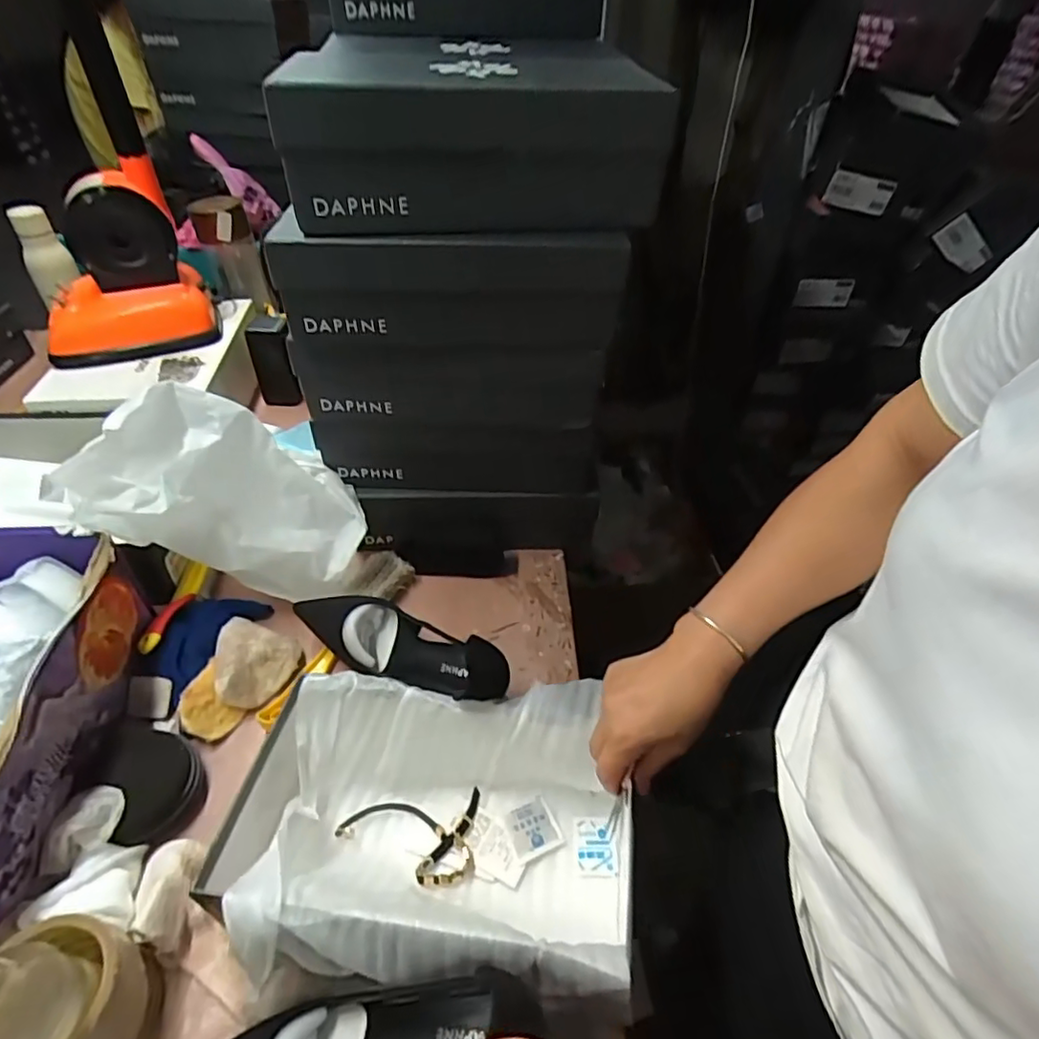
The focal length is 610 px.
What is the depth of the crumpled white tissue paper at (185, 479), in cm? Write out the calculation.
Endpoints: (53, 471), (347, 578)
Physical size ≈ 31.1 cm
Size in the image = √((347 − 53)² + (578 − 471)²) = 313 px
Depth = focal length × physical size / size in the image = 610 × 31.1 / 313 = 60.6 cm
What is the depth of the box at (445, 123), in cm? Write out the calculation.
Endpoints: (271, 134), (674, 134)
Physical size ≈ 37.6 cm
Size in the image = 674 − 271 = 403 px
Depth = focal length × physical size / size in the image = 610 × 37.6 / 403 = 56.9 cm
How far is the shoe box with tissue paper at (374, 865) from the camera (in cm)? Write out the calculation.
Endpoints: (196, 884), (632, 884)
Physical size ≈ 34.4 cm
Size in the image = 632 − 196 = 436 px
Depth = focal length × physical size / size in the image = 610 × 34.4 / 436 = 48.1 cm
